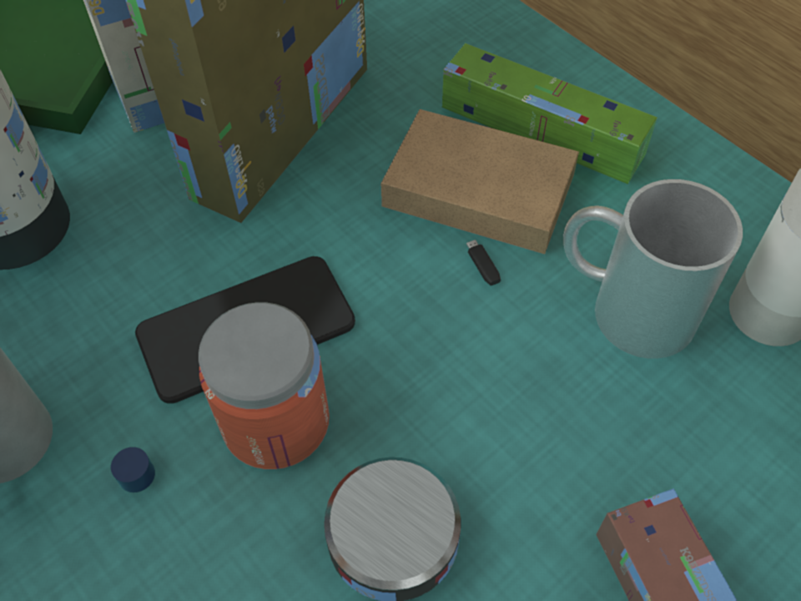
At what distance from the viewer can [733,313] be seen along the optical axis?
0.67 metres

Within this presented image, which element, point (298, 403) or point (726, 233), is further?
point (726, 233)

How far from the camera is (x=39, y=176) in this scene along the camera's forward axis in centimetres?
66.8

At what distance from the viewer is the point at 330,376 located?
2.117 feet

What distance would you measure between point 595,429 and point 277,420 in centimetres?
22.5

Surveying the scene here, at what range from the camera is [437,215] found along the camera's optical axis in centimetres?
71.5

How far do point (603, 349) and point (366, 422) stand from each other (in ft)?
0.60

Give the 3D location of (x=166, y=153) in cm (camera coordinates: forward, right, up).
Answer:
(76.8, -20.2, 12.7)

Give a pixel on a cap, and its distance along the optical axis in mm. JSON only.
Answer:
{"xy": [133, 469], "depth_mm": 587}

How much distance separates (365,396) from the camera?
25.05 inches

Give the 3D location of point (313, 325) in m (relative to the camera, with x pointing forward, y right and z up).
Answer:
(0.660, -0.065, -0.019)

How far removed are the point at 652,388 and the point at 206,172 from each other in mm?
372

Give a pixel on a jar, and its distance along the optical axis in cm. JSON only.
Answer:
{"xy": [264, 385], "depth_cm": 52.6}

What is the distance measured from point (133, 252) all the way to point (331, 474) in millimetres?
251

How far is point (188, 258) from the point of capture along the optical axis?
705mm

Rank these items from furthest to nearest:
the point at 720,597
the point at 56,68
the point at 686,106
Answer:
the point at 686,106
the point at 56,68
the point at 720,597

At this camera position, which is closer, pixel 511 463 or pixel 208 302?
pixel 511 463

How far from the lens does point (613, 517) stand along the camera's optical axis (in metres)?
0.54

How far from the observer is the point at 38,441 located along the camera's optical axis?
60.2cm
